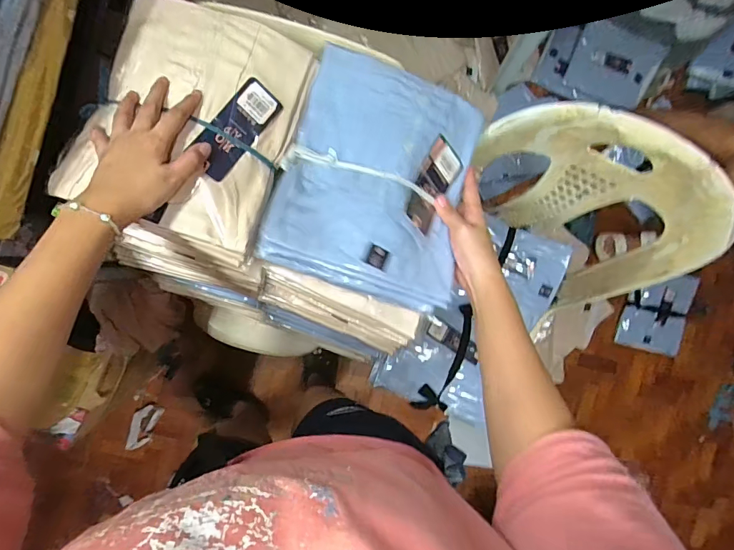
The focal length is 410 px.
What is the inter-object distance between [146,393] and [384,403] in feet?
2.45

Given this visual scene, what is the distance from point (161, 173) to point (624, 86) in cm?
148.2

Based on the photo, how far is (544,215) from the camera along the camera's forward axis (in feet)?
2.39

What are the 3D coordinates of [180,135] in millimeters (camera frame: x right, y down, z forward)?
(-193, -144, 412)

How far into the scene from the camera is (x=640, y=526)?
10.21 inches

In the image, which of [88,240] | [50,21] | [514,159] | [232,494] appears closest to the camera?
[232,494]

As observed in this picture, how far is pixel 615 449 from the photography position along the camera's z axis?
4.666ft

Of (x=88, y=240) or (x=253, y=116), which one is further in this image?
(x=253, y=116)

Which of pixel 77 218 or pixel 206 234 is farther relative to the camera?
pixel 206 234

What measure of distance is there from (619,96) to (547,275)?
896 millimetres

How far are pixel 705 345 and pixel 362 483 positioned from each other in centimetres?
163.1

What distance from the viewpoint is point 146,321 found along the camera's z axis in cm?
78.6

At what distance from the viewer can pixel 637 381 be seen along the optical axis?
4.688 ft

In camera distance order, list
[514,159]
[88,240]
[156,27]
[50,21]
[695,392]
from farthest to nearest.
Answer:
[695,392]
[514,159]
[156,27]
[50,21]
[88,240]

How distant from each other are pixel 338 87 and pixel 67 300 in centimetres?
34.4

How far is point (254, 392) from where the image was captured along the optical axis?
127.9 centimetres

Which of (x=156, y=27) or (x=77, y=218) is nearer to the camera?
(x=77, y=218)

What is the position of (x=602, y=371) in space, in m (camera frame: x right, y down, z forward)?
(0.769, 0.318, 1.403)

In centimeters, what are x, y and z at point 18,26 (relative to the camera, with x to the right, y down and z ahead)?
(-30.5, -21.7, 34.1)

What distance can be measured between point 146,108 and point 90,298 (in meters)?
0.46

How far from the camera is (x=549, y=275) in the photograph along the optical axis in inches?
32.94

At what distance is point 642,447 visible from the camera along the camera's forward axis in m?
1.42

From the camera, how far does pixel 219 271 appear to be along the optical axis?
20.31 inches
